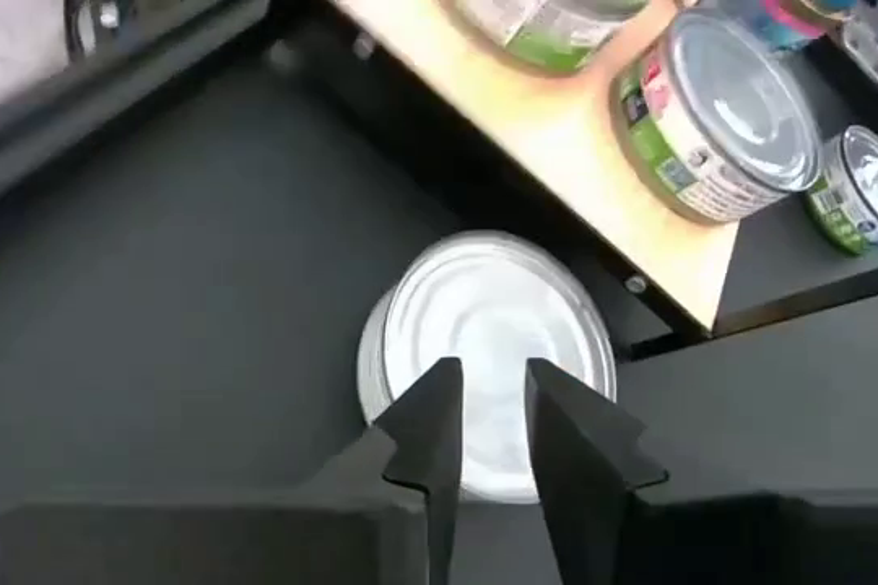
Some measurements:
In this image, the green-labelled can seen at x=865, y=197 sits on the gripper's right.
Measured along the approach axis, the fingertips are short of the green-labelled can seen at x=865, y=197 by 240 mm.
